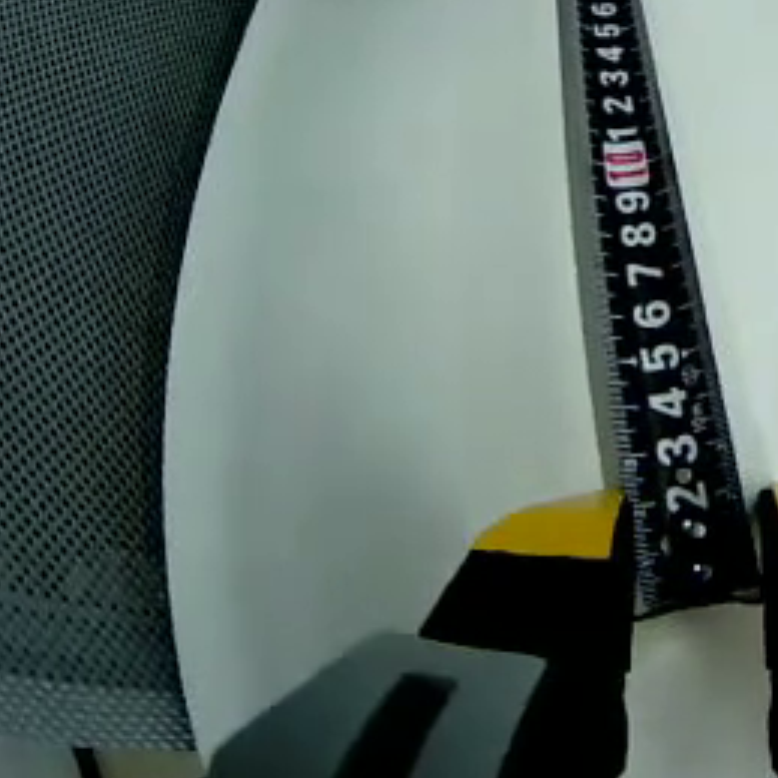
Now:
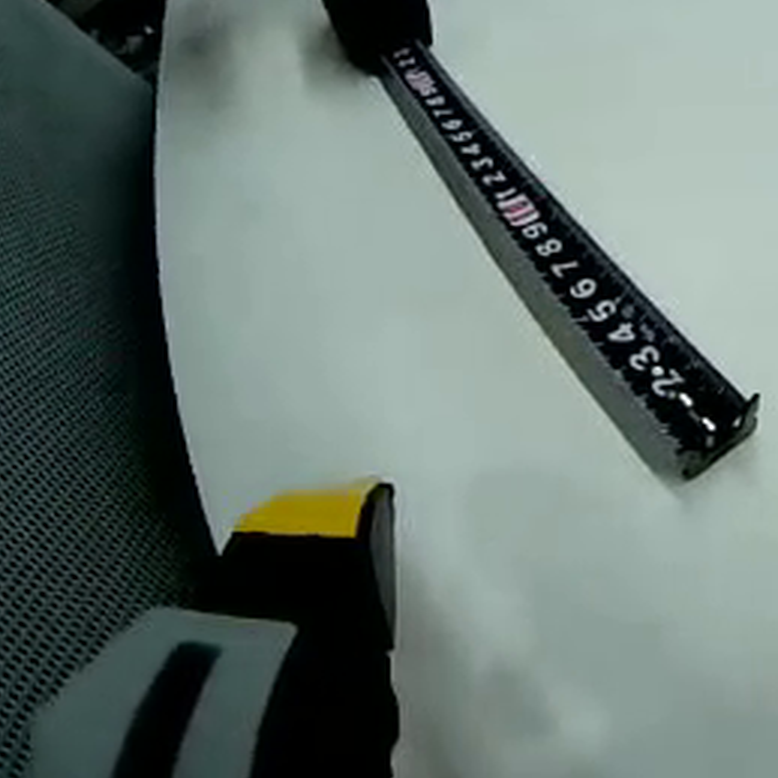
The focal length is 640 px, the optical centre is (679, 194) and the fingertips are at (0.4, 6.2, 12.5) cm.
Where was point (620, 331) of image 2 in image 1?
[654, 356]
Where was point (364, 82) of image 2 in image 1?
out of view
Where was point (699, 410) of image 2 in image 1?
[698, 512]
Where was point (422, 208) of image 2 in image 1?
[528, 100]
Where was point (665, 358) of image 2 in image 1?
[690, 418]
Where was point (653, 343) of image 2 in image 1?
[687, 389]
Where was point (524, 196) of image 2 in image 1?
[641, 145]
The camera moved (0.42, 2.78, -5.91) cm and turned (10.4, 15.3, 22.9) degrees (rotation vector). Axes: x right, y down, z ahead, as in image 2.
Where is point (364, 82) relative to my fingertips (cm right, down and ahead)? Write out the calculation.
Match in image 1: out of view, so can't triangulate
Estimated depth ≈ 28.6 cm
Right of the camera ≈ -15.6 cm
Down from the camera ≈ -5.6 cm
From the fingertips = (right, down, depth) − fingertips = (-15.6, -5.6, 28.6) − (0.4, 6.2, 12.5) = (-16.0, -11.8, 16.1) cm
Between the fingers? no
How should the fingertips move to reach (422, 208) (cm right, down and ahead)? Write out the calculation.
Match in image 1: (528, 100)
Lens distortion: small
With the camera's turn undone = (528, 100) rotated by (-10.4, -15.3, -22.9) degrees = (331, 320)
Shift in y = 320 − 208 = 112 px
Pixels from centre = 320 − 194 = 126 px
Depth = (focal length × move down − pixels from centre × move ahead) / shift = (640 × 2.78 − 126 × (-5.91)) / 112 = (1779.2 − (-744.66)) / 112 = 2523.86 / 112 = 22.5 cm
Right of the camera ≈ -9.6 cm
Down from the camera ≈ 0.5 cm
From the fingertips = (right, down, depth) − fingertips = (-9.6, 0.5, 22.5) − (0.4, 6.2, 12.5) = (-10.0, -5.7, 10.0) cm
Between the fingers? no
